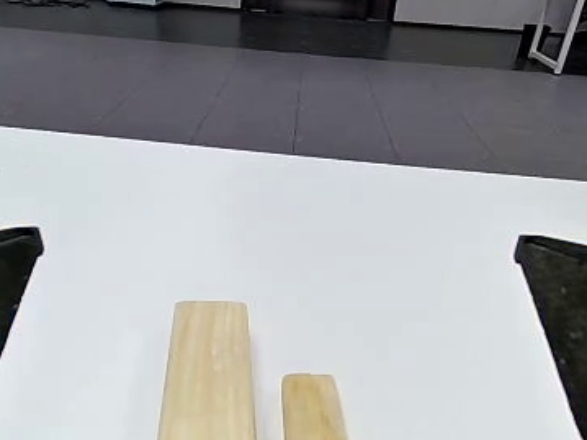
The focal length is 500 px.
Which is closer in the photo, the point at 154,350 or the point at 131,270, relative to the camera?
the point at 154,350

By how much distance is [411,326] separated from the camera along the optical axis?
0.902ft

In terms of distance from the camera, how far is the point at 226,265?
305 millimetres

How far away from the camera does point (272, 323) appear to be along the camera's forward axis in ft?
0.867

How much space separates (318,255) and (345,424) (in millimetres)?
129

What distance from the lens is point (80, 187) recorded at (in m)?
0.373

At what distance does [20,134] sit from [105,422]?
335mm

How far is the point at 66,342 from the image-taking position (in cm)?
23.8

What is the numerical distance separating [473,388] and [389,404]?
4.5 centimetres

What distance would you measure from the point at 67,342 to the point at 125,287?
0.154 ft

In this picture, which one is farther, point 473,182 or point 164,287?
point 473,182

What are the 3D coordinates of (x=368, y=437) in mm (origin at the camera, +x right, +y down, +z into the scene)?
(31, 90, 210)

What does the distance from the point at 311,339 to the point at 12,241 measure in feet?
0.622

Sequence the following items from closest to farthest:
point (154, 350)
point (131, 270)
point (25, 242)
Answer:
point (25, 242) → point (154, 350) → point (131, 270)

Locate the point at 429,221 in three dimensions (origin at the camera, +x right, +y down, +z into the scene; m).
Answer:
(0.103, 0.001, 0.381)

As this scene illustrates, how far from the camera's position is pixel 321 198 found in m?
0.396

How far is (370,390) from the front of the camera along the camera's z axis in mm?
232

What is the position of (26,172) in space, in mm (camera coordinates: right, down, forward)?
(-208, -37, 383)

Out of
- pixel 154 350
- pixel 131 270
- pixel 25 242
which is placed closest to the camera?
pixel 25 242

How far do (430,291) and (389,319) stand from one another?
4.2 cm

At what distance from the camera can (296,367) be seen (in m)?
0.239

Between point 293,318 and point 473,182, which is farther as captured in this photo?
point 473,182

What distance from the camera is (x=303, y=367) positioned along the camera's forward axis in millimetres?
240
